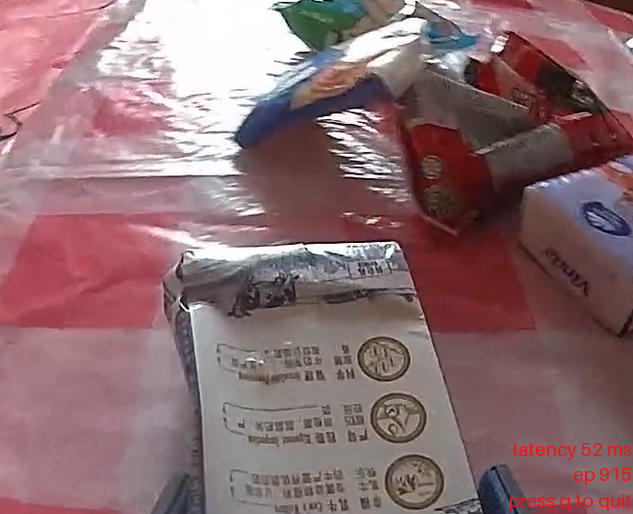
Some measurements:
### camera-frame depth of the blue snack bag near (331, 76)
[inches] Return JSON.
{"result_in": 7.8}

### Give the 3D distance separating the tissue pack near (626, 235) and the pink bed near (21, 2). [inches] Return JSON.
{"result_in": 34.1}

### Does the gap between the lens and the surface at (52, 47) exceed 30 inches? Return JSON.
{"result": false}

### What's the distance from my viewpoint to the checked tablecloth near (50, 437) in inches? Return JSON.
{"result_in": 5.2}

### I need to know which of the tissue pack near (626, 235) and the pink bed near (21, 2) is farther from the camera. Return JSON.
{"result": "pink bed"}

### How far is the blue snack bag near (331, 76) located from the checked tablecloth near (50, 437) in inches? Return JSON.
{"result_in": 5.8}

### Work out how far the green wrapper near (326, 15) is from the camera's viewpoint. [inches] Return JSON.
{"result_in": 11.8}

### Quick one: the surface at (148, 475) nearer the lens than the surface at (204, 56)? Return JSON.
{"result": true}

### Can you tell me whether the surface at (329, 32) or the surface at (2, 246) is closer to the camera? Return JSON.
{"result": "surface at (2, 246)"}

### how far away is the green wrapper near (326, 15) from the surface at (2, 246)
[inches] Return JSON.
{"result_in": 8.1}

